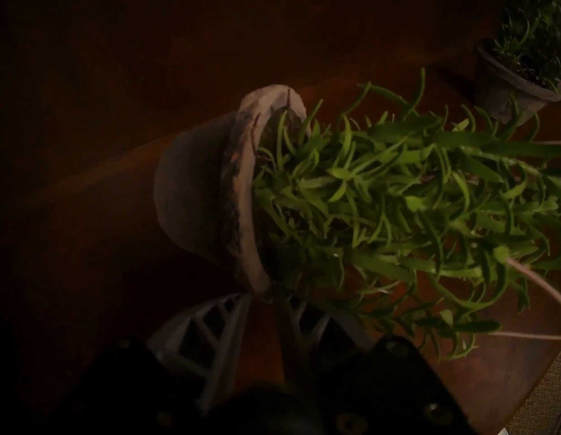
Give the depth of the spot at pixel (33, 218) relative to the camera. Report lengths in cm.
Roughly 17.5 centimetres from the viewpoint.
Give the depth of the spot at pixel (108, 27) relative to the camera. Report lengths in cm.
Roughly 13.5 centimetres from the viewpoint.
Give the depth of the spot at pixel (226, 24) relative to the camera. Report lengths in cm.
Roughly 17.5 centimetres from the viewpoint.
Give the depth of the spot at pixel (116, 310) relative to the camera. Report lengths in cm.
Roughly 14.7 centimetres from the viewpoint.
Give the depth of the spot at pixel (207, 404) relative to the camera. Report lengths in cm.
Roughly 6.0 centimetres from the viewpoint.
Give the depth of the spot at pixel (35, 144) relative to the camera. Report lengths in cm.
Roughly 16.0 centimetres from the viewpoint.
